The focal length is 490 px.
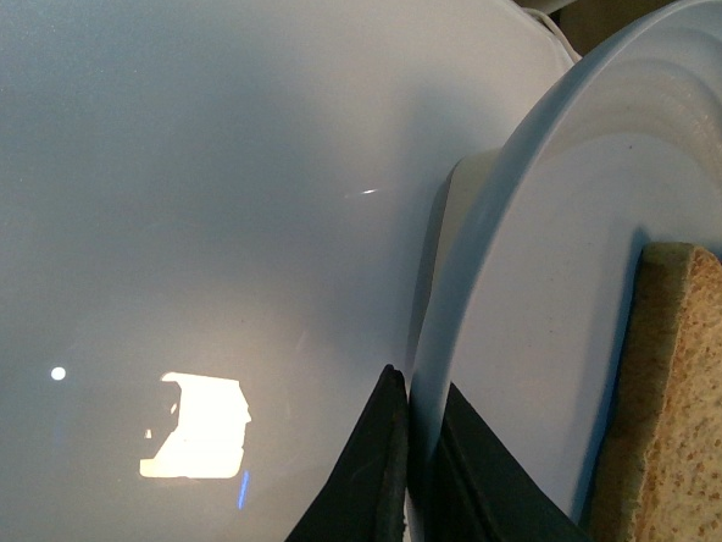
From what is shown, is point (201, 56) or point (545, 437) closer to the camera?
point (545, 437)

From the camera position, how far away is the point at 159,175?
34.5 centimetres

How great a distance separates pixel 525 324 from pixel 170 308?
0.286m

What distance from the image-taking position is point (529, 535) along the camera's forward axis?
60mm

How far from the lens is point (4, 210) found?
29.5 centimetres

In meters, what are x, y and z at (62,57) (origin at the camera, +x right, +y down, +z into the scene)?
(-0.192, -0.137, 0.316)

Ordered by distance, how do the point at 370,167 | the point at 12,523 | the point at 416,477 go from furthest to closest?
the point at 370,167
the point at 12,523
the point at 416,477

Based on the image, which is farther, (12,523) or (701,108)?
(12,523)

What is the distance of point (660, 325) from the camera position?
0.144 metres

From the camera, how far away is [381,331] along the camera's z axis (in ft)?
1.444

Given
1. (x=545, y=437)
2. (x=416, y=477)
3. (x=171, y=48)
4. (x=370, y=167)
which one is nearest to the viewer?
(x=416, y=477)

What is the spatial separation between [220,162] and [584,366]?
30.6 cm

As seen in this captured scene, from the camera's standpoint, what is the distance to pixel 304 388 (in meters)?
0.399

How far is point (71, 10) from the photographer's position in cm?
32.0

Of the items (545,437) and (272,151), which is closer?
(545,437)

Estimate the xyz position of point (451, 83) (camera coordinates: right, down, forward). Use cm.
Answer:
(9.2, -18.9, 49.2)

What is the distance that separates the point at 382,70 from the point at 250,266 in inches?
8.71

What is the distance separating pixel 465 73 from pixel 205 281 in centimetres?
33.8

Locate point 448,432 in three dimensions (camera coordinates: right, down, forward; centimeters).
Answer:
(1.4, 2.6, 7.8)

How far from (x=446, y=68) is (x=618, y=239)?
39.6 cm

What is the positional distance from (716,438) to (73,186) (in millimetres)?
356

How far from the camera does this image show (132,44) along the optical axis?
0.339 m

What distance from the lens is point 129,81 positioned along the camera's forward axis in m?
0.337
